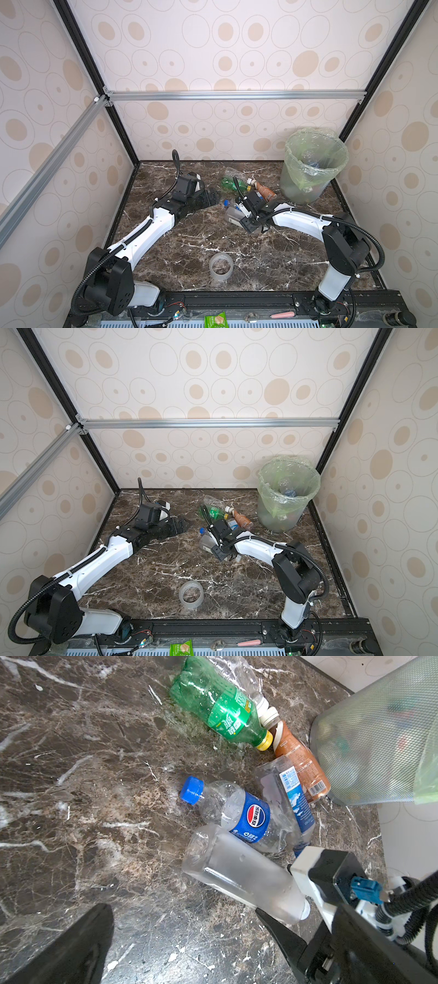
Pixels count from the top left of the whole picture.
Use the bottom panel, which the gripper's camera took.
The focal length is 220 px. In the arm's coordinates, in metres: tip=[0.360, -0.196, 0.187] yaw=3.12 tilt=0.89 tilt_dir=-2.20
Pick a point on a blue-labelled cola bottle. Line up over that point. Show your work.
Blue-labelled cola bottle: at (237, 812)
Spot straight below the gripper: (122, 876)
Offset right in the picture: about 0.113 m
Offset up in the picture: about 0.065 m
Picture right, in the arm's axes = (cos(yaw), sin(yaw)) = (cos(3.12), sin(3.12)) = (-1.000, 0.022)
Picture up, in the arm's axes = (-sin(yaw), cos(yaw)) = (-0.022, -1.000)
Move = offset right * picture right + offset up * picture up = 0.113 * (-1.000, 0.022) + 0.065 * (-0.022, -1.000) = (-0.114, -0.063) m
Goal = tip + move = (0.360, -0.196) + (-0.114, -0.063) = (0.246, -0.259) m
Length of the move = sqrt((-0.114)^2 + (-0.063)^2) = 0.130 m
Lined up already (within 0.02 m)? 0.130 >= 0.02, so no
